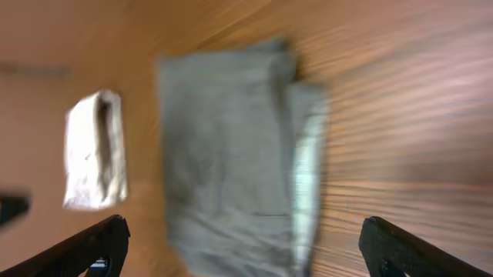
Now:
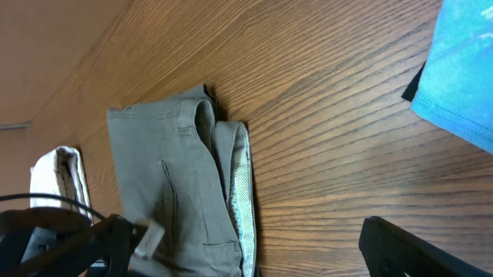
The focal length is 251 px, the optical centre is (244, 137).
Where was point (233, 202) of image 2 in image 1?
[296, 174]
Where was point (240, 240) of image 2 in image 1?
[295, 215]
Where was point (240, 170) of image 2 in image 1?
[310, 140]
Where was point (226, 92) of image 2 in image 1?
[307, 48]
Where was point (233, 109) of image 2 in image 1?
[314, 68]
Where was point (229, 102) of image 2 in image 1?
[309, 60]
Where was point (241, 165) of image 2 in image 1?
[312, 135]
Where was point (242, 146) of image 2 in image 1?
[317, 113]
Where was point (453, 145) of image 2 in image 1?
out of view
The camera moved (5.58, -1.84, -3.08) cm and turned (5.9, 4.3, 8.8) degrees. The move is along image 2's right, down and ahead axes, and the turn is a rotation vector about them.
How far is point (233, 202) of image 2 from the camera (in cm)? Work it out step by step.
Match in image 1: (296, 174)
Lens distortion: small
Without the rotation = (296, 174) rotated by (-5.9, -4.3, -8.8) degrees = (285, 193)
Shift in x = 285 - 233 = 52 px
Pixels from centre = 285 - 244 = 41 px
Depth = (focal length · move right - pixels from centre · move ahead) / shift = (251 · 5.58 - 41 · (-3.08)) / 52 = (1400.58 - (-126.28)) / 52 = 1526.86 / 52 = 29.4 cm
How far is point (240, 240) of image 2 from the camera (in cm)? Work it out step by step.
Match in image 1: (295, 215)
Lens distortion: small
Without the rotation = (295, 215) rotated by (-5.9, -4.3, -8.8) degrees = (291, 235)
Shift in x = 291 - 240 = 51 px
Pixels from centre = 291 - 244 = 47 px
Depth = (focal length · move right - pixels from centre · move ahead) / shift = (251 · 5.58 - 47 · (-3.08)) / 51 = (1400.58 - (-144.76)) / 51 = 1545.34 / 51 = 30.3 cm
